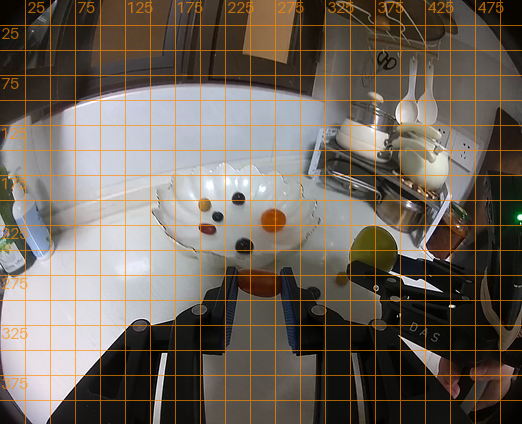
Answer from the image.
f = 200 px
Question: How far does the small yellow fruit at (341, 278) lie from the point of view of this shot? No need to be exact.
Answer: 0.29 m.

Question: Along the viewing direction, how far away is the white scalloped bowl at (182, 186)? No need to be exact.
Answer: 0.38 m.

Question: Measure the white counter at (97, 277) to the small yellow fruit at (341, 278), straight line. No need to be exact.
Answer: 0.39 m.

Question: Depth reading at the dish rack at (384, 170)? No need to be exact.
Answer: 0.43 m.

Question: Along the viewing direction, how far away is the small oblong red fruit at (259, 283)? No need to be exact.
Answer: 0.11 m.

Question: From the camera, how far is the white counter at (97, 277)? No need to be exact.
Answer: 0.23 m.

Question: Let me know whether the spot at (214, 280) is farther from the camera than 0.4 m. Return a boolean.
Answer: False

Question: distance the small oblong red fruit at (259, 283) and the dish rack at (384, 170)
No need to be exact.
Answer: 0.49 m.

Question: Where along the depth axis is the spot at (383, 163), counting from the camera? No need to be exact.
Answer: 0.45 m.

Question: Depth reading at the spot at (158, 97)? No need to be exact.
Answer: 0.30 m.

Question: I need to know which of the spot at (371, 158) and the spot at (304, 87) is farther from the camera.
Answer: The spot at (304, 87).

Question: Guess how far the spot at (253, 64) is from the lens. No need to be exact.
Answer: 0.41 m.

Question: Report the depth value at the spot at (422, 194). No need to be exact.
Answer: 0.36 m.

